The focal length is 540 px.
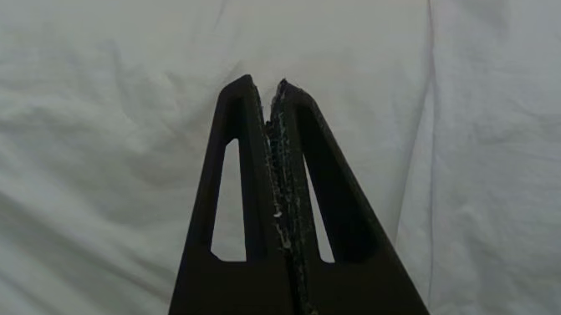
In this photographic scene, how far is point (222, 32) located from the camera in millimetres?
422

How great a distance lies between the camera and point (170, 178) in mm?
423

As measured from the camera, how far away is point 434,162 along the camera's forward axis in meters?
0.388

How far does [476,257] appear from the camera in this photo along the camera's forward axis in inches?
15.51

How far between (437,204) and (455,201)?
0.012m

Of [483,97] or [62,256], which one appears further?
[62,256]

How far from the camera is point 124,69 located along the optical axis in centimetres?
41.2

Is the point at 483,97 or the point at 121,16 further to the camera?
the point at 121,16

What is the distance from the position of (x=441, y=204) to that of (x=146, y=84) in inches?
9.22

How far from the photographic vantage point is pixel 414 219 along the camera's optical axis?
0.395 metres

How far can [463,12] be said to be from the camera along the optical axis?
0.416m

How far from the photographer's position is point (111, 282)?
1.468ft

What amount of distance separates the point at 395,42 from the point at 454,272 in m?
0.174

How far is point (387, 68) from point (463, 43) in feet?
0.184

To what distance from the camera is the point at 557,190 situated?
378 mm

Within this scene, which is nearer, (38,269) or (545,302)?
(545,302)

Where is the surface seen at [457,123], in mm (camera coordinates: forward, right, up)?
(384, 121, 24)

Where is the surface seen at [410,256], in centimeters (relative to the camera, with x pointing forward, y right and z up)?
(39.5, 9.0, -6.9)

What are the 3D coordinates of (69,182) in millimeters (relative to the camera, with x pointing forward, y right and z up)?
(420, -169, -20)

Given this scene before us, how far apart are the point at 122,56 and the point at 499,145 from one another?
285 mm
